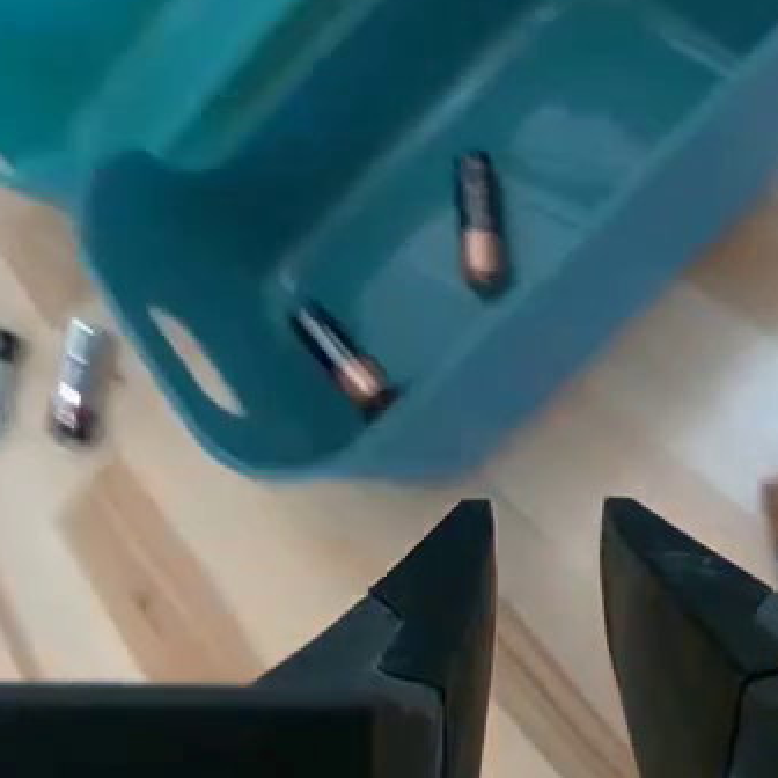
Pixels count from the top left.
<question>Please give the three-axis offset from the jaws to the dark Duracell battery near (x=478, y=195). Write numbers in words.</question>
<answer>one centimetre left / three centimetres up / sixteen centimetres forward</answer>
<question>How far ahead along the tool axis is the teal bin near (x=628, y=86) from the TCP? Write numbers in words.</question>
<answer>eighteen centimetres</answer>
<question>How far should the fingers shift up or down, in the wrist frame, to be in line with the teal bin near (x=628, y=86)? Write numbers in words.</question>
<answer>seven centimetres up</answer>
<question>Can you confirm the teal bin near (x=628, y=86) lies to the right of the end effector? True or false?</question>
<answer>true</answer>
